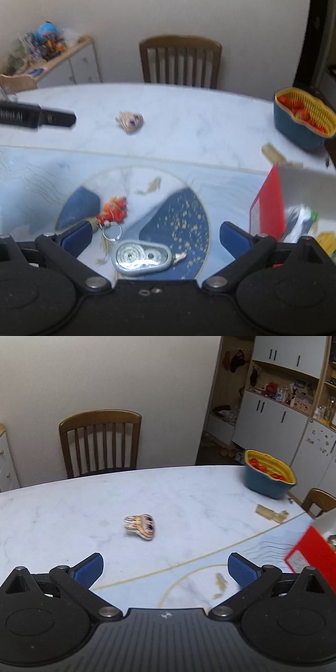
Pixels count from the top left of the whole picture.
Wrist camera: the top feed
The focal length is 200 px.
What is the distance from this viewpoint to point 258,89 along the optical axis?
3.905 ft

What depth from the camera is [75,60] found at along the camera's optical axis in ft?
3.058

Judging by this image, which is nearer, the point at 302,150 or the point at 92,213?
the point at 92,213

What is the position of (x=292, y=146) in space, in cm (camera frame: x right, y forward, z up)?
(29.7, 41.8, 5.3)

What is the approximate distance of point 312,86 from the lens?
7.382ft

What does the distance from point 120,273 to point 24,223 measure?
20.6 centimetres

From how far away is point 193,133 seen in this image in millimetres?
442

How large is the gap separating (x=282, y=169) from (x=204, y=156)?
0.584 feet

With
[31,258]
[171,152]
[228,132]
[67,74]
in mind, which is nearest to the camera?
[31,258]

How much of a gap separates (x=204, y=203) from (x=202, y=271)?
0.112 meters

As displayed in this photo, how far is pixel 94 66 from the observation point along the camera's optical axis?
115.5 cm

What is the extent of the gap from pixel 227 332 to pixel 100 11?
137.7cm

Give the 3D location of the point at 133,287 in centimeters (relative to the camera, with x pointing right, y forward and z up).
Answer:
(-1.0, 5.3, -3.6)

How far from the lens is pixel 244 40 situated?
0.966 meters

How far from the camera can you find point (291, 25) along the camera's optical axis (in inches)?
31.73

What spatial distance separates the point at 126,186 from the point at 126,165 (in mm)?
50

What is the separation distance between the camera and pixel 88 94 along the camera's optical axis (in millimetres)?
578

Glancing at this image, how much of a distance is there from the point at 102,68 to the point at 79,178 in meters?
1.138

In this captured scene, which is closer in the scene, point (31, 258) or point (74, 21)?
point (31, 258)

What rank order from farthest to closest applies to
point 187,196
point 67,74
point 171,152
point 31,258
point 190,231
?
point 67,74
point 171,152
point 187,196
point 190,231
point 31,258

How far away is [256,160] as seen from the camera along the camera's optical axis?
389 mm

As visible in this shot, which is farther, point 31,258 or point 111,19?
point 111,19

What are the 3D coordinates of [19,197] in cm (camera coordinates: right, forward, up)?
(-29.7, 33.1, -5.8)
